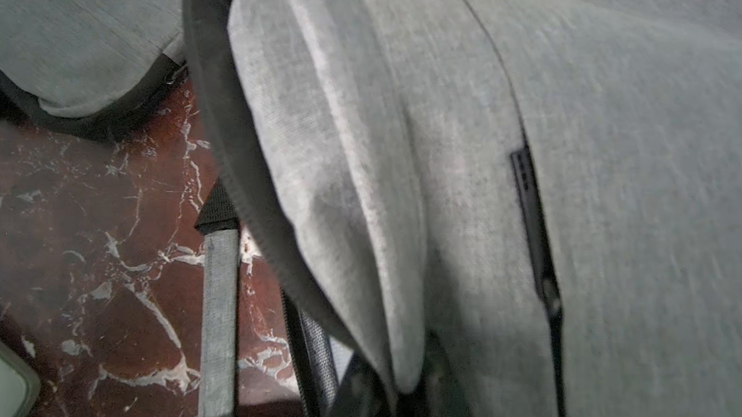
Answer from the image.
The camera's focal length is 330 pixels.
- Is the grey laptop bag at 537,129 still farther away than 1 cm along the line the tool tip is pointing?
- yes
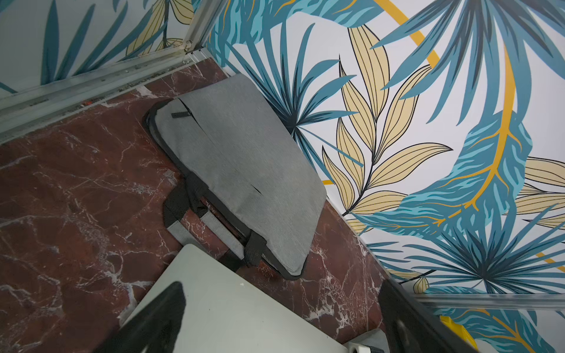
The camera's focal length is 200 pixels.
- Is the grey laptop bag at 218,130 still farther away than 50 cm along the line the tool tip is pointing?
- no
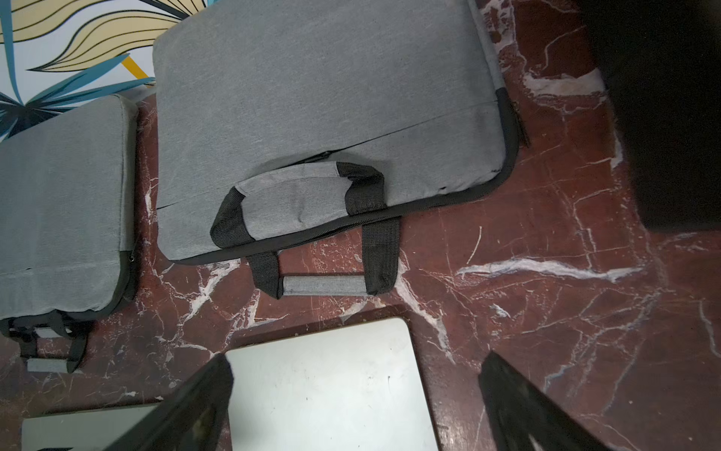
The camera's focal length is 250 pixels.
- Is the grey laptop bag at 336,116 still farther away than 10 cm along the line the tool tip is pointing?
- yes
